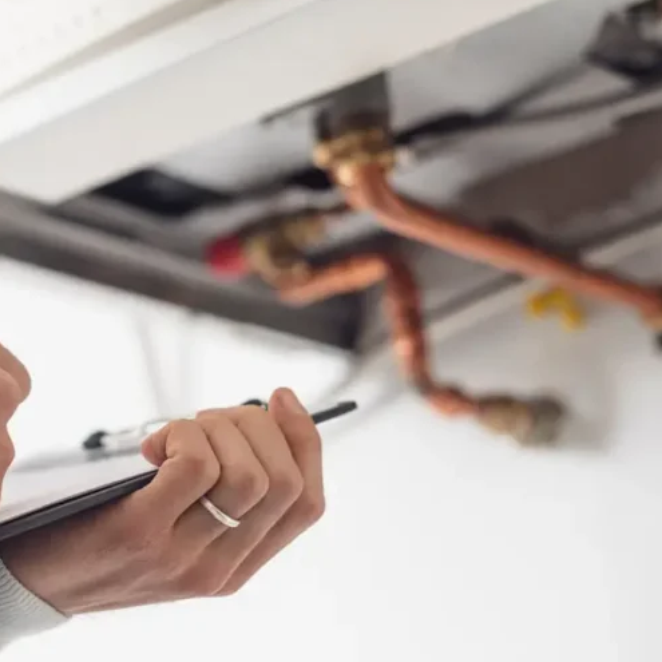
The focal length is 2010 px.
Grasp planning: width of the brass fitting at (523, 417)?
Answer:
3.3 centimetres.
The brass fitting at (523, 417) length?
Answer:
6.3 centimetres.
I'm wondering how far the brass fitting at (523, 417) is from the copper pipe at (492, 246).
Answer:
16.7 centimetres.
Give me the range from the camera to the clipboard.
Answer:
83.5 centimetres.
